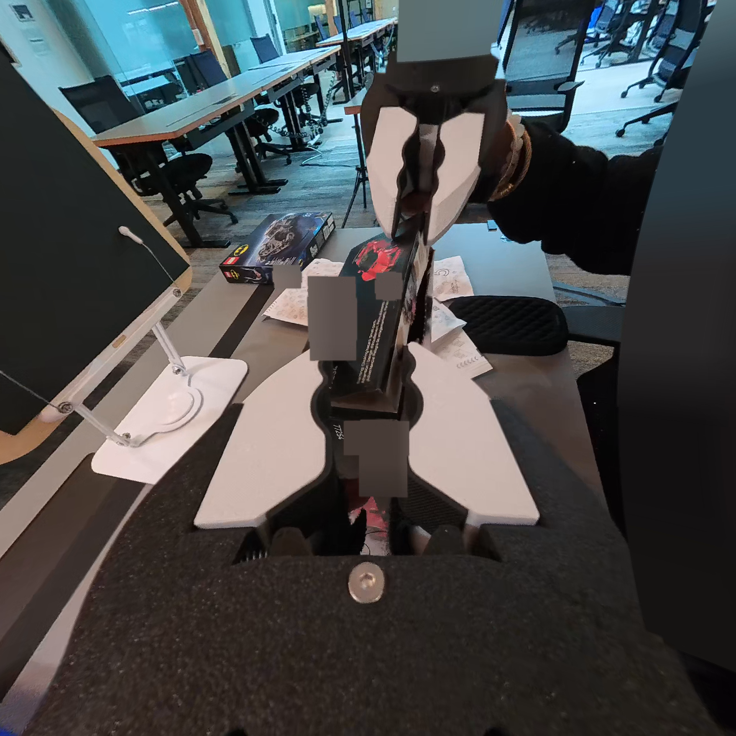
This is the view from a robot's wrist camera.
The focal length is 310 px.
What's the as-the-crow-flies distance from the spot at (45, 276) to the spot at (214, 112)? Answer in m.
2.47 m
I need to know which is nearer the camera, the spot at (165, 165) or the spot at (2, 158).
the spot at (2, 158)
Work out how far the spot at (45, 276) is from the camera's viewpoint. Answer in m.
0.32 m
